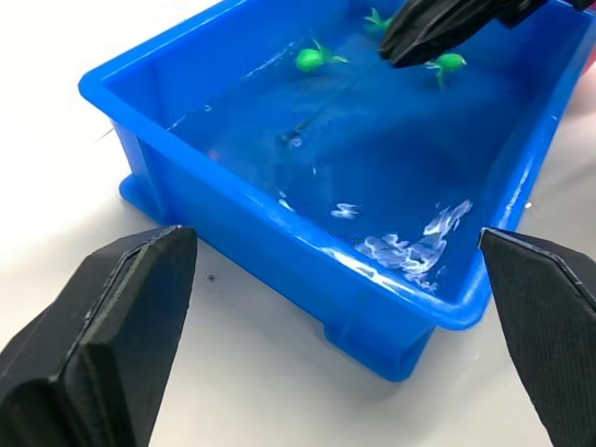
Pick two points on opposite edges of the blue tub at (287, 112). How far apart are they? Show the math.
Physical size: about 19.7 cm
Edge pixels: (134, 49), (521, 210)
Apparent size = sqrt((521 - 134)^2 + (210 - 49)^2) = 419 px
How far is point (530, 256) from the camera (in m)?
0.079
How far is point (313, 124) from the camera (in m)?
0.284
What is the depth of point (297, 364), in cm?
20.3
